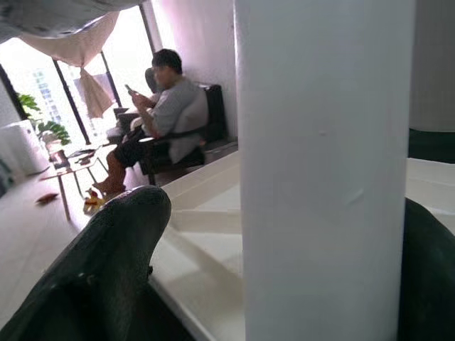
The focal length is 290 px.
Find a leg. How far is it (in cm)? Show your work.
Location: (327, 177)
Edge pixels: (240, 170), (405, 170)
Size in pixels = 405 - 240 = 165 px
Real size ≈ 3.5 cm
Depth = focal length × real size / size in pixels = 290 × 3.5 / 165 = 6.2 cm
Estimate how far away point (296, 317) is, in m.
0.063
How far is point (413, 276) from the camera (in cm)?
6.2
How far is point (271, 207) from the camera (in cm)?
6.0
